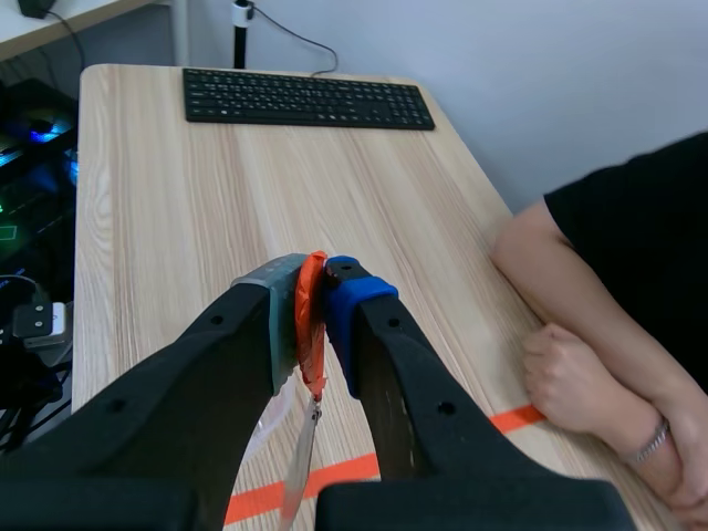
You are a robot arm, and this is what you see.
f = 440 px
true distance point (626, 426) to point (608, 325) - 10.5cm
point (54, 17) depth estimate - 68.4cm
camera depth of point (336, 145) - 67.6cm
camera-to-point (626, 426) distance - 42.9cm
far object point (464, 235) vs point (514, 193) - Point (514, 193)
measured distance point (54, 17) to point (464, 235) - 73.3cm
point (608, 325) distance from viewpoint - 47.4cm
